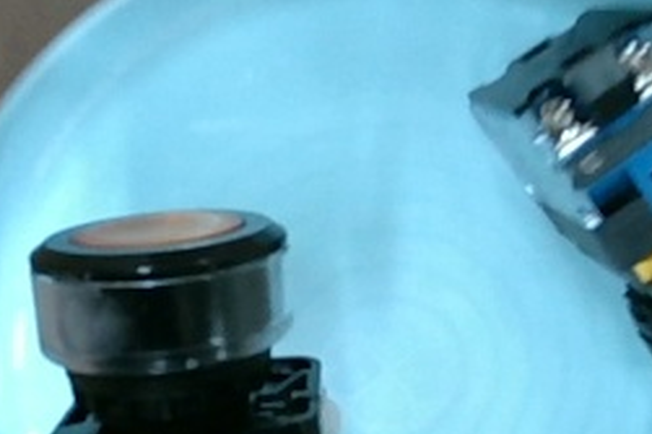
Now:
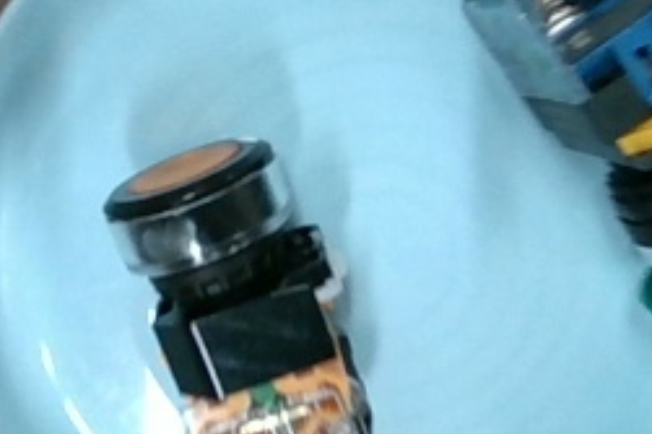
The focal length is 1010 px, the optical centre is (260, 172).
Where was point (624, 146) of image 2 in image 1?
[641, 273]
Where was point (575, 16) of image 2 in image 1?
[586, 135]
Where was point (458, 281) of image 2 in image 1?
[470, 389]
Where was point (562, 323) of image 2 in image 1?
[581, 432]
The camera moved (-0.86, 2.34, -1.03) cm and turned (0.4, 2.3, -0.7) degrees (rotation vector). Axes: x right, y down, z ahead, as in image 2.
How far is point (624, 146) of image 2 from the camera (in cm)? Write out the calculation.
Match in image 1: (641, 273)
Lens distortion: small
With the camera's turn undone = (641, 273) rotated by (-0.4, -2.3, 0.7) degrees = (594, 283)
Shift in y = 283 - 146 = 137 px
Pixels from centre = 283 - 172 = 111 px
Depth = (focal length * move down - pixels from centre * move ahead) / shift = (1010 * 2.34 - 111 * (-1.03)) / 137 = (2363.4 - (-114.33)) / 137 = 2477.73 / 137 = 18.1 cm
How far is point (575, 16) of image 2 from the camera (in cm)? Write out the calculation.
Match in image 1: (586, 135)
Lens distortion: small
With the camera's turn undone = (586, 135) rotated by (-0.4, -2.3, 0.7) degrees = (542, 146)
Shift in y = 146 - 16 = 130 px
Pixels from centre = 146 - 172 = -26 px
Depth = (focal length * move down - pixels from centre * move ahead) / shift = (1010 * 2.34 - (-26) * (-1.03)) / 130 = (2363.4 - 26.78) / 130 = 2336.62 / 130 = 18.0 cm
